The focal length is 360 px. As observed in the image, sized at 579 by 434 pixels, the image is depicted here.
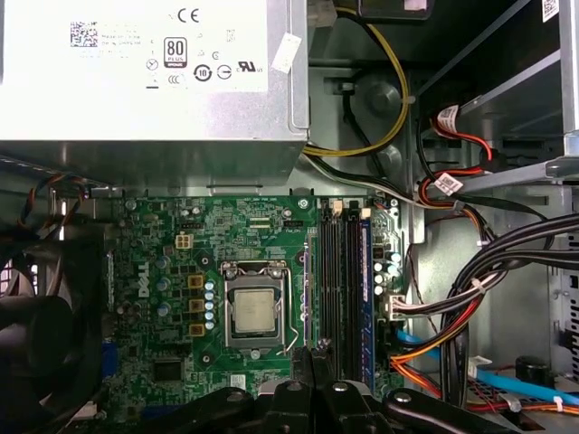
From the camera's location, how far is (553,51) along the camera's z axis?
15.8 cm

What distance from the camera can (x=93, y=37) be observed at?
135mm

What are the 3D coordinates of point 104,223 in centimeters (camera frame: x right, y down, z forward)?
(-13.1, 0.2, 25.2)

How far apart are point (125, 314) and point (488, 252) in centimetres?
26.4

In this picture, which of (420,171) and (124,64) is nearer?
(124,64)

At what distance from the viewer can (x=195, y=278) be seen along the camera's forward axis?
0.27m

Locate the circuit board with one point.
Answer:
[155,272]

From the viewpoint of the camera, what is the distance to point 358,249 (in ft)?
0.91

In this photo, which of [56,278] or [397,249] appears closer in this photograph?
[56,278]

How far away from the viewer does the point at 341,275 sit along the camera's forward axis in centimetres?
27.9

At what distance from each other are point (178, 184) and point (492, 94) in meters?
0.21

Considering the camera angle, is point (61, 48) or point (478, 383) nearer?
point (61, 48)

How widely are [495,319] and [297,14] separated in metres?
0.30

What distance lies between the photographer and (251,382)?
275 millimetres

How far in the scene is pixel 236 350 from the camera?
0.904ft

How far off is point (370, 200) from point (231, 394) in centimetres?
20.7

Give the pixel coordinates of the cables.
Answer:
(519, 238)

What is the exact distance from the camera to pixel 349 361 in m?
0.28

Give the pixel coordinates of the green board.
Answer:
(163,244)

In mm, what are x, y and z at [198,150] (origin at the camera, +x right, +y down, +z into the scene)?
(-40, -31, 155)
